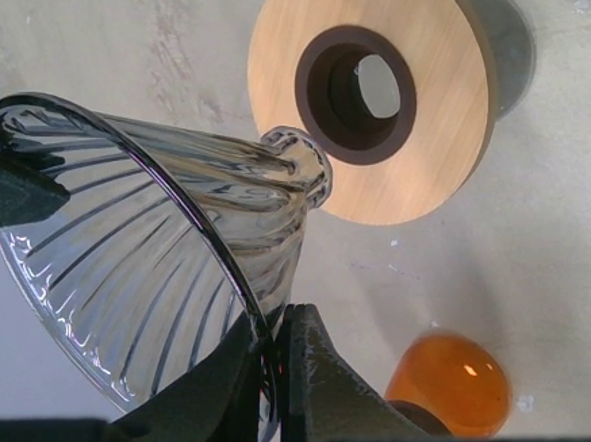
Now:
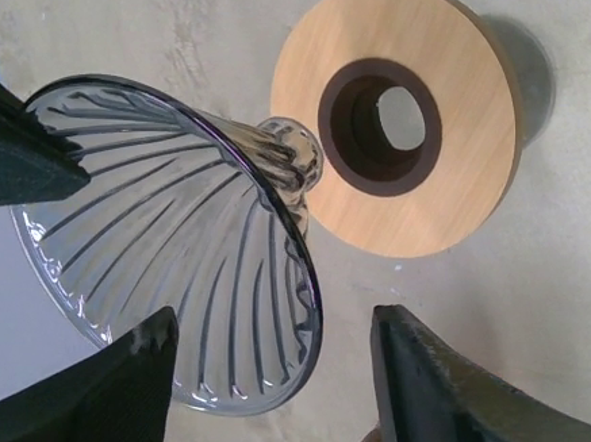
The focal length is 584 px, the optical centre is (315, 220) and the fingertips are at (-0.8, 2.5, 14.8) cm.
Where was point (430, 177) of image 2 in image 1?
[408, 143]
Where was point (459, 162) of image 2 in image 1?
[434, 126]
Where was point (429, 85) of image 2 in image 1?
[400, 50]
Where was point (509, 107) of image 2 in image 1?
[479, 66]
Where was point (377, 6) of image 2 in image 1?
out of view
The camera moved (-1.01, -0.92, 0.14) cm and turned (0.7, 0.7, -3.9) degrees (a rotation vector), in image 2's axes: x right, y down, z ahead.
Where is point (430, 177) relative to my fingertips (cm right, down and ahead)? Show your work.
In image 1: (408, 143)
Lens distortion: small
Corrected for the turn = (408, 143) rotated by (-0.7, -0.7, 3.9) degrees = (405, 157)
Parallax in x = 405 − 430 = -25 px
Pixels from centre = 405 − 315 = 90 px
Depth = (focal length × move right − pixels from centre × move ahead) ÷ parallax = (584 × (-1.01) − 90 × 0.14) ÷ (-25) = (-589.84 − 12.6) ÷ (-25) = -602.44 ÷ (-25) = 24.1 cm
Right of the camera = (x − centre x) × depth ÷ focal length = (430 − 315) × 24.1 ÷ 584 = 4.7 cm
Down from the camera = (y − centre y) × depth ÷ focal length = (177 − 220) × 24.1 ÷ 584 = -1.8 cm
Offset = (right, down, depth) − fingertips = (4.7, -1.8, 24.1) − (-0.8, 2.5, 14.8) = (5.5, -4.3, 9.3) cm
Is that point where the fingertips would close? no
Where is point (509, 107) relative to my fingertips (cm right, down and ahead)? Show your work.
In image 1: (479, 66)
Lens distortion: small
Corrected for the turn = (479, 66) rotated by (-0.7, -0.7, 3.9) degrees = (481, 85)
Parallax in x = 481 − 509 = -28 px
Pixels from centre = 481 − 315 = 166 px
Depth = (focal length × move right − pixels from centre × move ahead) ÷ parallax = (584 × (-1.01) − 166 × 0.14) ÷ (-28) = (-589.84 − 23.24) ÷ (-28) = -613.08 ÷ (-28) = 21.9 cm
Right of the camera = (x − centre x) × depth ÷ focal length = (509 − 315) × 21.9 ÷ 584 = 7.3 cm
Down from the camera = (y − centre y) × depth ÷ focal length = (107 − 220) × 21.9 ÷ 584 = -4.2 cm
Offset = (right, down, depth) − fingertips = (7.3, -4.2, 21.9) − (-0.8, 2.5, 14.8) = (8.1, -6.7, 7.1) cm
Is that point where the fingertips would close? no
